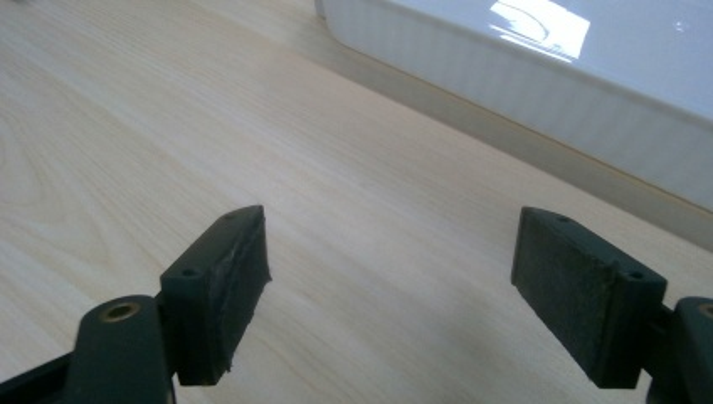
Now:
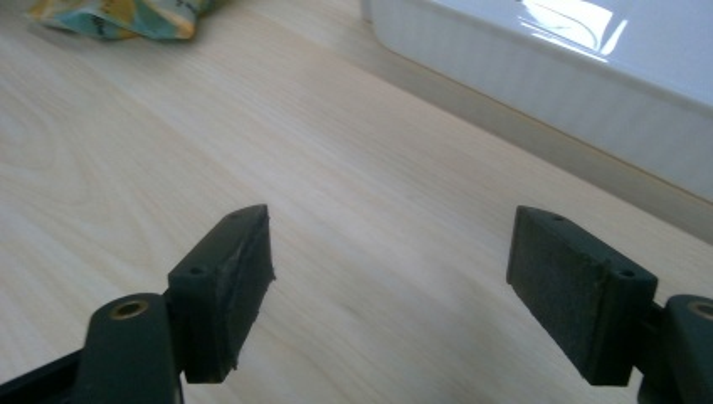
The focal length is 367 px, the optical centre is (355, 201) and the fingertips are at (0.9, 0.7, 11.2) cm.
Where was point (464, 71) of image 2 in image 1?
[436, 72]
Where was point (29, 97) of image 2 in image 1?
out of view
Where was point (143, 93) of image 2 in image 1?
[98, 92]
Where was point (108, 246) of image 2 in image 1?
[64, 246]
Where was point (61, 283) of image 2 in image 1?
[15, 285]
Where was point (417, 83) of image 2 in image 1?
[380, 81]
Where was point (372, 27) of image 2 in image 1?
[326, 23]
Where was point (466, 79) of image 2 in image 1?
[437, 80]
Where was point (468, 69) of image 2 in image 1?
[440, 71]
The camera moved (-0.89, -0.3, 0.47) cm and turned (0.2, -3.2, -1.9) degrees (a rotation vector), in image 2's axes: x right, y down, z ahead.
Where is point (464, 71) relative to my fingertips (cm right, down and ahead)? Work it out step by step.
In image 1: (436, 72)
Lens distortion: small
With the camera's turn undone = (436, 72) rotated by (-0.2, 3.2, 1.9) degrees = (462, 75)
Parallax in y = 75 - 71 = 4 px, too small to triangulate
Depth by eye ≈ 15.7 cm
Right of the camera = (x - centre x) * depth / focal length = (464 - 355) * 15.7 / 367 = 4.7 cm
Down from the camera = (y - centre y) * depth / focal length = (71 - 201) * 15.7 / 367 = -5.6 cm
Offset = (right, down, depth) - fingertips = (4.7, -5.6, 15.7) - (0.9, 0.7, 11.2) = (3.8, -6.3, 4.5) cm
Is that point where the fingertips would close? no
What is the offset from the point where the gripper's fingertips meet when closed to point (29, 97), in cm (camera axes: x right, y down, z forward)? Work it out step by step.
In image 1: out of view, so can't triangulate
Depth by eye ≈ 18.4 cm
Right of the camera ≈ -16.5 cm
Down from the camera ≈ -5.3 cm
Offset = (right, down, depth) - fingertips = (-16.5, -5.3, 18.4) - (0.9, 0.7, 11.2) = (-17.4, -6.0, 7.2) cm
Is that point where the fingertips would close? no
